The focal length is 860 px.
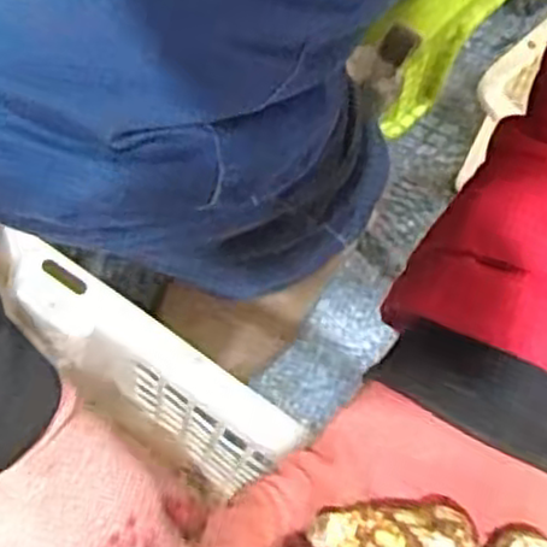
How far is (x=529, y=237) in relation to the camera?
0.916ft

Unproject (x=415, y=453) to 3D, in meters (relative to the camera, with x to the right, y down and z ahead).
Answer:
(0.046, 0.059, 0.292)

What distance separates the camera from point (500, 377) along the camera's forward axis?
0.284 m

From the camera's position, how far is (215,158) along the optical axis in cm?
26.0

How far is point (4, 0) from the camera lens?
0.704ft

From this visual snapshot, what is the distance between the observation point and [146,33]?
0.757 feet

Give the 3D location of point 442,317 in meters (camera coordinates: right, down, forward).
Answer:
(0.054, 0.014, 0.285)

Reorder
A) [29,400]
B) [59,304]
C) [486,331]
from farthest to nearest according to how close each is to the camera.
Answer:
[29,400], [59,304], [486,331]

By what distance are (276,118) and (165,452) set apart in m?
0.238

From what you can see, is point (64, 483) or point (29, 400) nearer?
point (64, 483)

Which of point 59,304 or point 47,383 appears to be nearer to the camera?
point 59,304

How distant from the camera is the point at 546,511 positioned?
0.917ft

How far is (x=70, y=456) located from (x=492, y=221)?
7.32 inches

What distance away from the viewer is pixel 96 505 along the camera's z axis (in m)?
0.349

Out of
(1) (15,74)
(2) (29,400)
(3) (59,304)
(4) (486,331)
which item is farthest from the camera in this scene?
(2) (29,400)

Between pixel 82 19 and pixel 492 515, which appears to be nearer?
pixel 82 19

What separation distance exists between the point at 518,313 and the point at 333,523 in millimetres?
85

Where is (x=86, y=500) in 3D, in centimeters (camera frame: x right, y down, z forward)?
(-7.6, 9.1, 34.8)

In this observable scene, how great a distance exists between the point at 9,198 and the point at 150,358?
0.367 ft

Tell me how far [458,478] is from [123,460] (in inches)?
5.56

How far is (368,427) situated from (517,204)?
0.288 ft

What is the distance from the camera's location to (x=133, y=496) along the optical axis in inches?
14.02

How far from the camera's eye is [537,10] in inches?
30.43
